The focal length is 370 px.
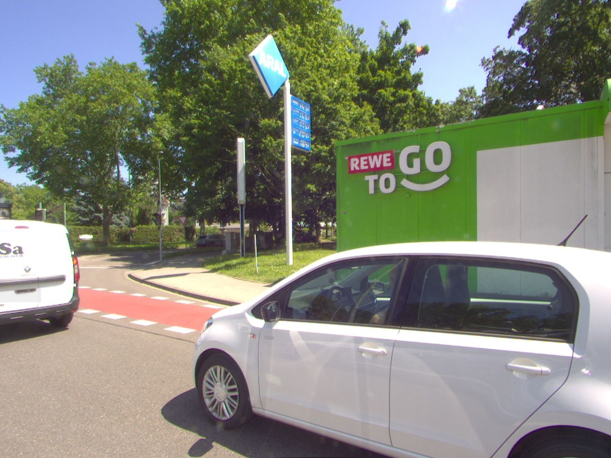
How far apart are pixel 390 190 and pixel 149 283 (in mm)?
8363

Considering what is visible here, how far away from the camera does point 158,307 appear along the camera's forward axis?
331 inches

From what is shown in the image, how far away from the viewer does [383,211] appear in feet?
31.3

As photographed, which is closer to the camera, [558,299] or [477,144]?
[558,299]

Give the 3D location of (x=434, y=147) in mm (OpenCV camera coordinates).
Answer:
(3033, -1838, 8706)

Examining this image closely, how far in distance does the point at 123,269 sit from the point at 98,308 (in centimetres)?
1166

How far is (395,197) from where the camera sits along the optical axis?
936cm

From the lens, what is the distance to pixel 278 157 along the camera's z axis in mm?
16958

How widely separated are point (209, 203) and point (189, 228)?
45.5 metres

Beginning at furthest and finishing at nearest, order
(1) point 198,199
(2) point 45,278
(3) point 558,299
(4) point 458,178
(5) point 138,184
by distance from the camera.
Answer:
(5) point 138,184 > (1) point 198,199 > (4) point 458,178 > (2) point 45,278 > (3) point 558,299

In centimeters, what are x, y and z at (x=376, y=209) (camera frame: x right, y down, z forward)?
(186, -49, 967)

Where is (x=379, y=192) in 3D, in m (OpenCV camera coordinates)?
(1.91, -0.91, 9.60)

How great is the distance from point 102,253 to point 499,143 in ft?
99.1

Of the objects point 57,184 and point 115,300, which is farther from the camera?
point 57,184

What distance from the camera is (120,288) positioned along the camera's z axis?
11461mm

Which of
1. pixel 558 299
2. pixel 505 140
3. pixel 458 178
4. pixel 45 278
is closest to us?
pixel 558 299

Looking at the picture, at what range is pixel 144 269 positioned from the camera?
17911mm

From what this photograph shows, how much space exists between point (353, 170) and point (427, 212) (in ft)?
7.31

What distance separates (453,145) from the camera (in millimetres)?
8559

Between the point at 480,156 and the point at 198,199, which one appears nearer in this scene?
the point at 480,156

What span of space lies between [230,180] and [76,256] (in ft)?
56.3

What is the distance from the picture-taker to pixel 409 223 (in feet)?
30.1

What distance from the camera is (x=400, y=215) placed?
9.28 m
